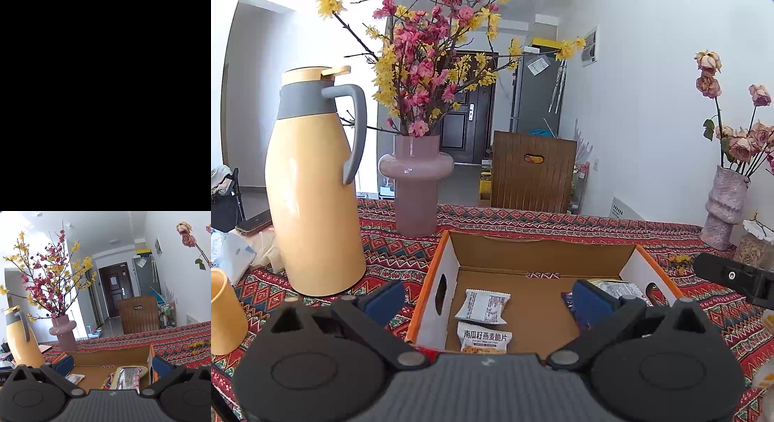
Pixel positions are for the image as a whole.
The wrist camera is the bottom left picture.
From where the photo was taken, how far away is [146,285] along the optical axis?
2.83m

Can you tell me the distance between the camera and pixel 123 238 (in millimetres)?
3166

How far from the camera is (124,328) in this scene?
4.036ft

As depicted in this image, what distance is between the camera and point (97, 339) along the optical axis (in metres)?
0.72

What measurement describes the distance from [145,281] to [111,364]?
2801mm

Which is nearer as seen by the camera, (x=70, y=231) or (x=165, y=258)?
(x=165, y=258)

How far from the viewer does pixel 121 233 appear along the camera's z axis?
282.0cm

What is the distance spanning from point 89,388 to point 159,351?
28.7 cm

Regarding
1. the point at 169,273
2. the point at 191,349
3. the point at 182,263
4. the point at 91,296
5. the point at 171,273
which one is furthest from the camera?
the point at 91,296

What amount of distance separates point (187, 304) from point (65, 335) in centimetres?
137.1

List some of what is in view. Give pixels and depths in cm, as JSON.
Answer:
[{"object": "red patterned tablecloth", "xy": [210, 357], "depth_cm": 25.9}]

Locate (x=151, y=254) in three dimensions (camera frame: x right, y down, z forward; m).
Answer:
(1.122, -1.614, 2.643)

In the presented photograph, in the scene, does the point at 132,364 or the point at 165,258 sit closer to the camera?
the point at 132,364

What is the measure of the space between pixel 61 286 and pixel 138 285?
2.65m

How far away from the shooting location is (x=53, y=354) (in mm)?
624

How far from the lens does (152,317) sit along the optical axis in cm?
111.2

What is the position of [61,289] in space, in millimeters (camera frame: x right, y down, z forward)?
(-211, -133, 545)

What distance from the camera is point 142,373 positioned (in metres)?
0.28
